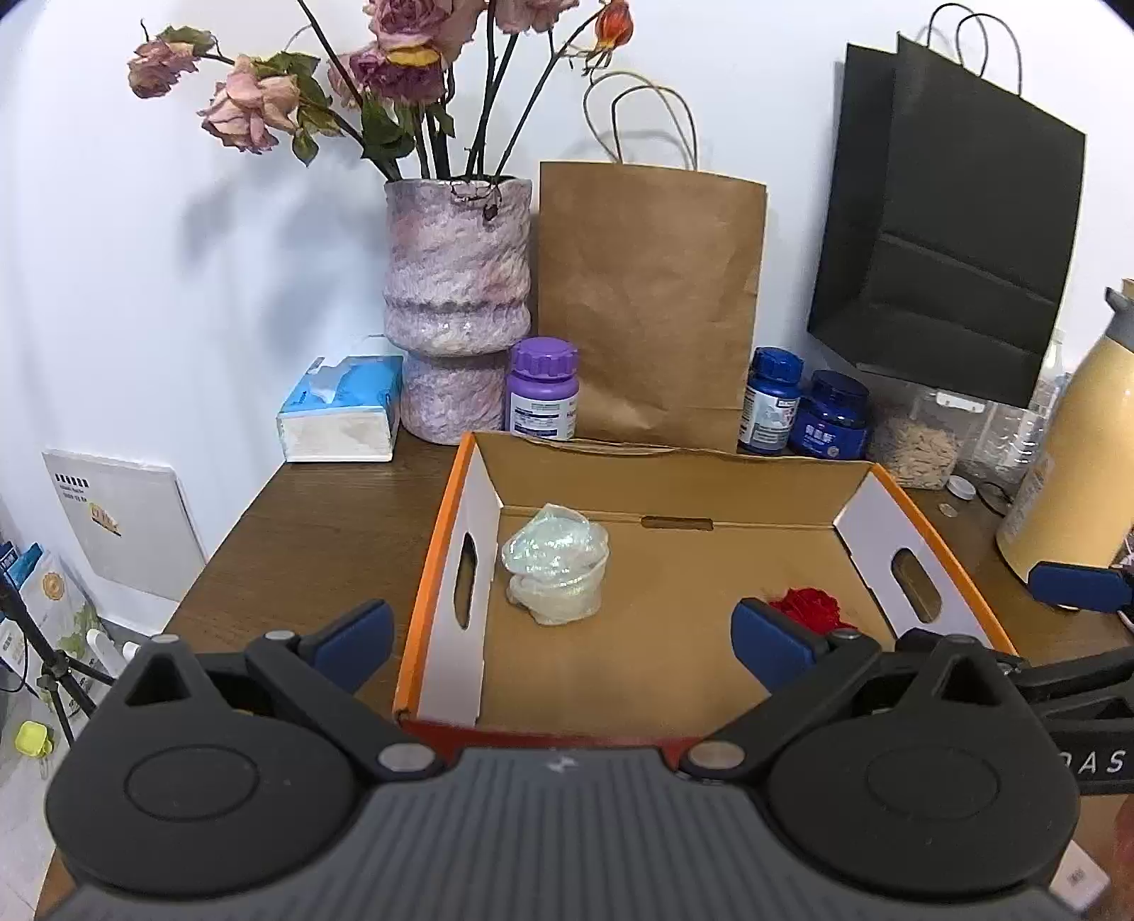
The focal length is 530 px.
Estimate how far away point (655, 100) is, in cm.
39.8
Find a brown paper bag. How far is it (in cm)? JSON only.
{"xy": [647, 253], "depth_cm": 41.7}
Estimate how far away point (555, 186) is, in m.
0.410
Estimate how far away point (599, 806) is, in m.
0.050
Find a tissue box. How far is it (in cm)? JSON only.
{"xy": [340, 414], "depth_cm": 41.6}
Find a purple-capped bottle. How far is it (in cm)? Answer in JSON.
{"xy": [541, 407], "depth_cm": 43.5}
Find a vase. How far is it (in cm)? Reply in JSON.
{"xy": [458, 283], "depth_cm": 38.5}
